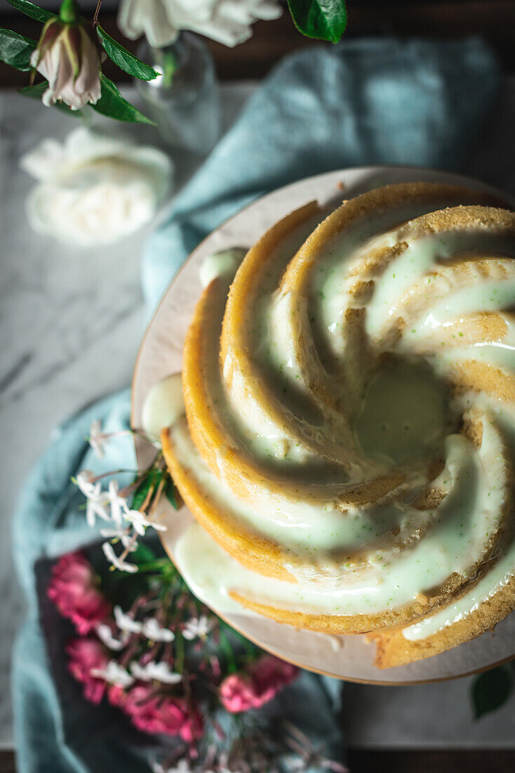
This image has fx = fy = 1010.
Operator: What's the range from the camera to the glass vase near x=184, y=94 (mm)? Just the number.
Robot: 612
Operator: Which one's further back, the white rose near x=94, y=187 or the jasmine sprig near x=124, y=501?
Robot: white rose
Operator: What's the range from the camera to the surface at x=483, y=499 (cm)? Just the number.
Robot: 46.0
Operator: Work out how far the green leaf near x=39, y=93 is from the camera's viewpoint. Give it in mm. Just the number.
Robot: 477
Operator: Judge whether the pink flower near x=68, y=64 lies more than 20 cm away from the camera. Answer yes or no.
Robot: yes
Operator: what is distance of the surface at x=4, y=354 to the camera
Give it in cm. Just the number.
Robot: 66.0
